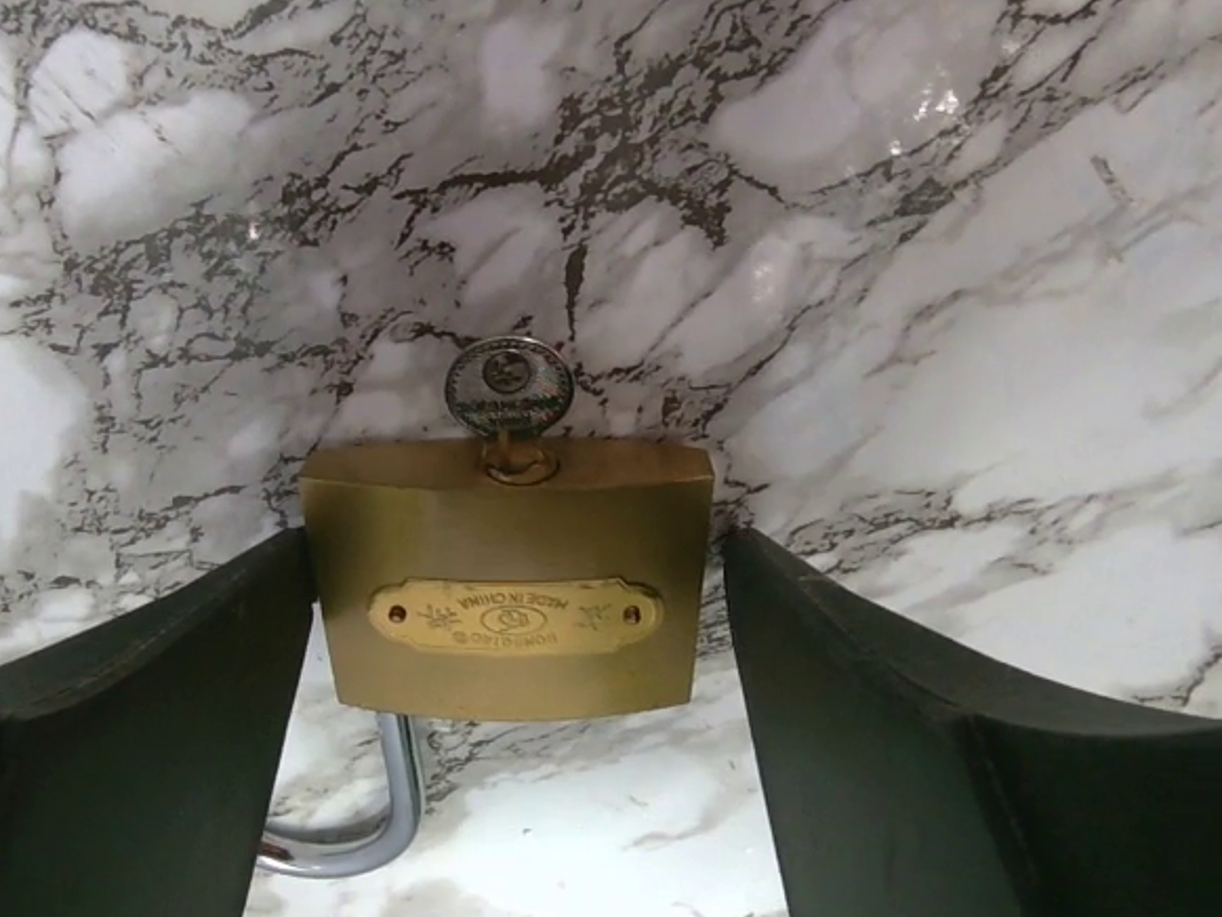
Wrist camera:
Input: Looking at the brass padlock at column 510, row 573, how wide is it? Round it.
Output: The breadth of the brass padlock at column 510, row 573 is about 0.07 m.
